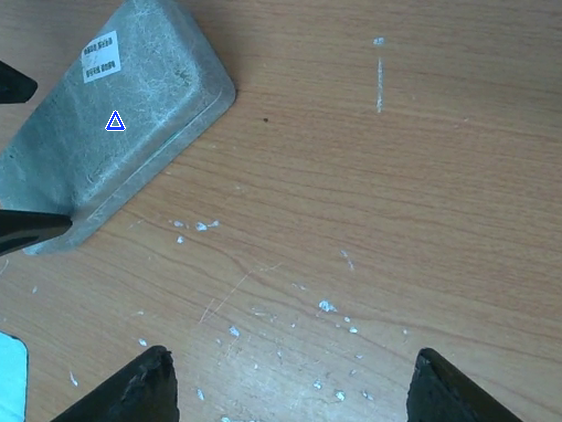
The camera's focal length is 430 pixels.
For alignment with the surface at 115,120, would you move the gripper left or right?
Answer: Looks like left.
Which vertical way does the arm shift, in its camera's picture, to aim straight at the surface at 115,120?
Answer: Nudge it up.
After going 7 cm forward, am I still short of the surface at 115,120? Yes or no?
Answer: Yes.
